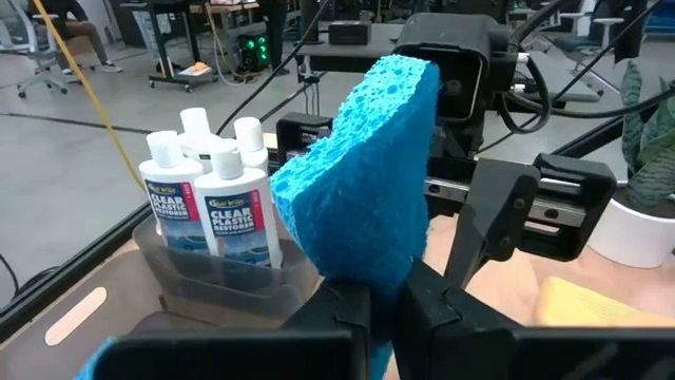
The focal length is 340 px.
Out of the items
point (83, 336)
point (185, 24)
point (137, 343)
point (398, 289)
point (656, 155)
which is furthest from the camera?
point (185, 24)

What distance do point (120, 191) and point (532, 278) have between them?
7.833ft

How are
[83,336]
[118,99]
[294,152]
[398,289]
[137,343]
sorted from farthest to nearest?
[118,99] → [83,336] → [294,152] → [398,289] → [137,343]

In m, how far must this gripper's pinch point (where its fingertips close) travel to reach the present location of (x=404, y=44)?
0.121

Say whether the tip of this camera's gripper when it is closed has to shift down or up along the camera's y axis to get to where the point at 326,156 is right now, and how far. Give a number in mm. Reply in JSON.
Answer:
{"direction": "up", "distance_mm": 27}

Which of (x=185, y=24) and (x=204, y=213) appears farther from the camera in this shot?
(x=185, y=24)

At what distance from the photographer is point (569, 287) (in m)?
0.349

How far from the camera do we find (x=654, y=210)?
1.361 feet

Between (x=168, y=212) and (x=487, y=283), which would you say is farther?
(x=487, y=283)

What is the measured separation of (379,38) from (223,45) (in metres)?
3.936

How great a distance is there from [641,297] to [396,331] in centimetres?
46.1

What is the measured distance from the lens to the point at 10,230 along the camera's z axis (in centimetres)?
181.9

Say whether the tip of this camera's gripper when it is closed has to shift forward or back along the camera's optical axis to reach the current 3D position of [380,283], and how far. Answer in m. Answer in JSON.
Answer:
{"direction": "back", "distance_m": 0.030}

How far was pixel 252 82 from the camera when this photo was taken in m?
4.093

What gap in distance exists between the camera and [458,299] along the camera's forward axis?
0.222ft

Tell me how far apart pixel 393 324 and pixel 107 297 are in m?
0.344

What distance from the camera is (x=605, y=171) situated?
16.3 centimetres

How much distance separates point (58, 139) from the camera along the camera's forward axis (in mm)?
2826

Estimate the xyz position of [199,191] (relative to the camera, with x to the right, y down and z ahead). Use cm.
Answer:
(-12.8, -0.2, 31.0)

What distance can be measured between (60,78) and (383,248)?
16.795 feet

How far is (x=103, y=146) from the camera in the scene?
2.730 metres

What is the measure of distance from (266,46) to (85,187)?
296.1 cm

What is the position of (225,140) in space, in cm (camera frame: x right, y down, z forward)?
(-10.4, -4.8, 31.0)

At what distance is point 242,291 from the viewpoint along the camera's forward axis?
1.068 ft

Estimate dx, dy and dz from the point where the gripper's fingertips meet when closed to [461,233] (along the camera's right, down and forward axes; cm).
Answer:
(4.5, -0.1, 4.5)

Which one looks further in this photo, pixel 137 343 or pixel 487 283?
pixel 487 283

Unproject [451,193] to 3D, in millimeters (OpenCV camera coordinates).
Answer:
(64, 0, 195)
